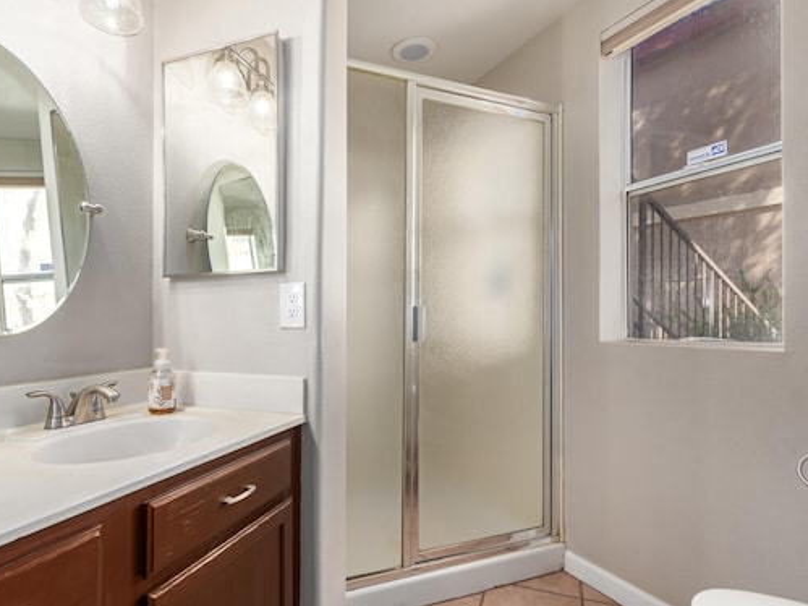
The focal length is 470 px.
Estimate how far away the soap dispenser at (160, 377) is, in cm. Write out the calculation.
Endpoints: (162, 347), (162, 414)
Physical size ≈ 19.1 cm
Apparent size = 414 - 347 = 67 px
Depth = focal length × physical size / apparent size = 470 × 19.1 / 67 = 134.0 cm
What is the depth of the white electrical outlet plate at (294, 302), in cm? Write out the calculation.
Endpoints: (292, 282), (292, 329)
Physical size ≈ 13.6 cm
Apparent size = 329 - 282 = 47 px
Depth = focal length × physical size / apparent size = 470 × 13.6 / 47 = 136.0 cm
